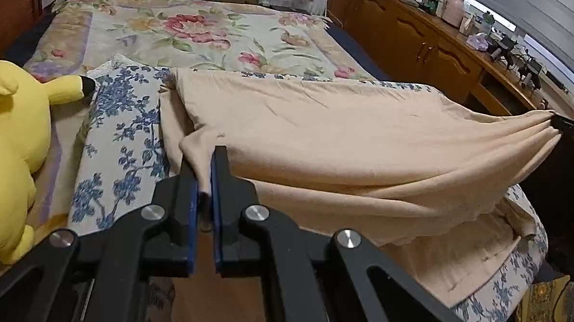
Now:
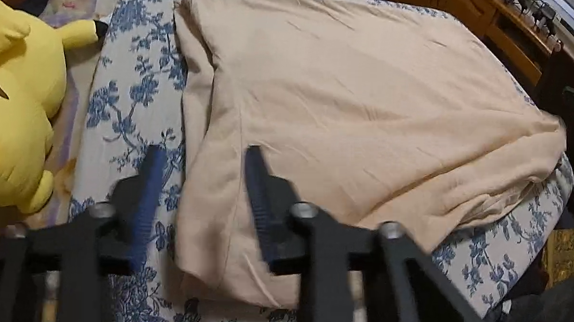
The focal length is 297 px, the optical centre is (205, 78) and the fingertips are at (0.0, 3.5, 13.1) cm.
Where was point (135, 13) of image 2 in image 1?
[121, 95]
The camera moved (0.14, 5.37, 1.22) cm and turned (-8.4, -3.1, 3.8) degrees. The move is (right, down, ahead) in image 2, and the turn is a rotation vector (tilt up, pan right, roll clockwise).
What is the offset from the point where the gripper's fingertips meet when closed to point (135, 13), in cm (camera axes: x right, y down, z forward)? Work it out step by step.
Same point in image 1: (121, 95)
Lens distortion: too large to triangulate
Estimated depth: about 34.7 cm
Right of the camera: about -8.6 cm
Down from the camera: about -7.9 cm
From the fingertips = (right, down, depth) - fingertips = (-8.6, -7.9, 34.7) - (0.0, 3.5, 13.1) = (-8.6, -11.4, 21.6) cm
Would closing now pinch that exact spot? no
